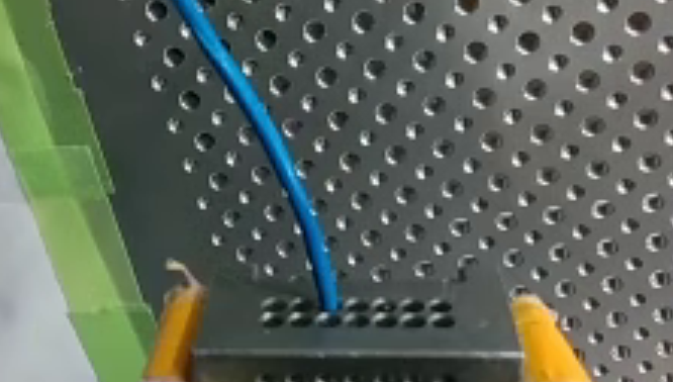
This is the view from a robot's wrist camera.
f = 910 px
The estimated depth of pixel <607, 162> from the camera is 14.6 in.
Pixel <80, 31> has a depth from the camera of 14.6 in.
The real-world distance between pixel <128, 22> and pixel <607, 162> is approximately 7.9 in.
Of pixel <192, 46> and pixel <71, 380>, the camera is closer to pixel <192, 46>.
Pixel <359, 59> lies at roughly 14.2 in from the camera.
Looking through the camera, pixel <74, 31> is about 14.7 in away.
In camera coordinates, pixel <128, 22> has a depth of 14.4 in.
